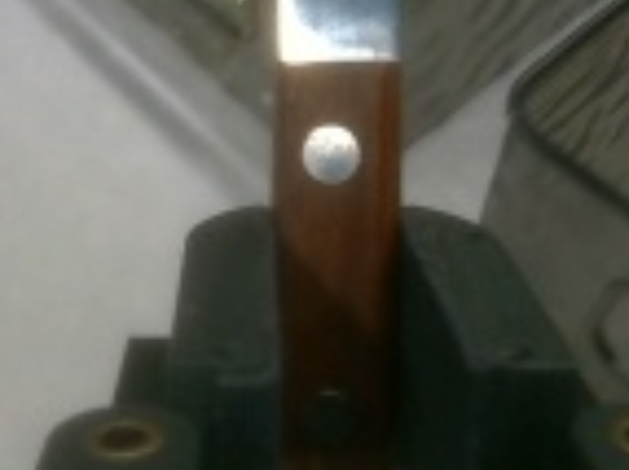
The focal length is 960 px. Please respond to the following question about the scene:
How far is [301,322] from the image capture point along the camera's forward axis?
0.090 meters

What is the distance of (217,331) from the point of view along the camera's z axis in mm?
76

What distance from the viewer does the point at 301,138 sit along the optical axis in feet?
0.294

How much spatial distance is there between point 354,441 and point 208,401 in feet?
0.079

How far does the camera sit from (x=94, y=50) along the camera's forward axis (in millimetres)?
280

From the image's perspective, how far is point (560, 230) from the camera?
18.2cm

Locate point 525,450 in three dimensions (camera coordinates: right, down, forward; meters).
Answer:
(0.016, 0.016, 0.073)

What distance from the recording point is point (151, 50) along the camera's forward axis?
280 millimetres

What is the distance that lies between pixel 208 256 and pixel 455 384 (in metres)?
0.026

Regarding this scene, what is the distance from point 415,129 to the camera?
257 millimetres

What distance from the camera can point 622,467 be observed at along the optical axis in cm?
6.7

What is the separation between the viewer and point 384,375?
91 mm

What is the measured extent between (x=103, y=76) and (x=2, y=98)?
3.0cm

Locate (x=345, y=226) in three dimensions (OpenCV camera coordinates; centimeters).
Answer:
(0.3, -0.1, 8.9)

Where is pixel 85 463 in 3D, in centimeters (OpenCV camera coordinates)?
(-1.6, 1.6, 6.5)

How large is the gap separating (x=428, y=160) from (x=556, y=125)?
0.201 ft
